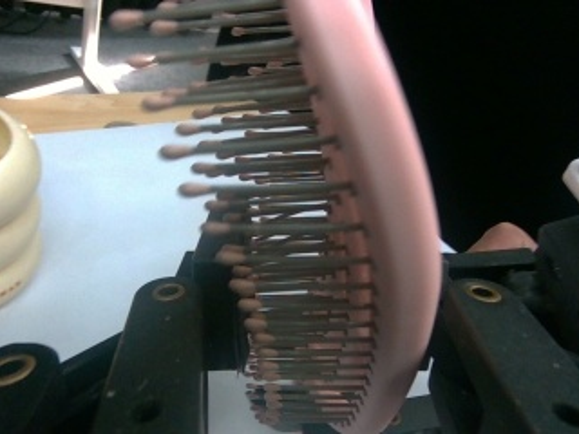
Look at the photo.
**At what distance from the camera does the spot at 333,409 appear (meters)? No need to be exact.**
0.09 m

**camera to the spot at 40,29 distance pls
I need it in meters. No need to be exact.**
1.69 m

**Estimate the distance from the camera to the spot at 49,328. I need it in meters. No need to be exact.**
0.23 m

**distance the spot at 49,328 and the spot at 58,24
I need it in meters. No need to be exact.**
2.07 m

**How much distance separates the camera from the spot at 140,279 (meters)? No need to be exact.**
0.28 m

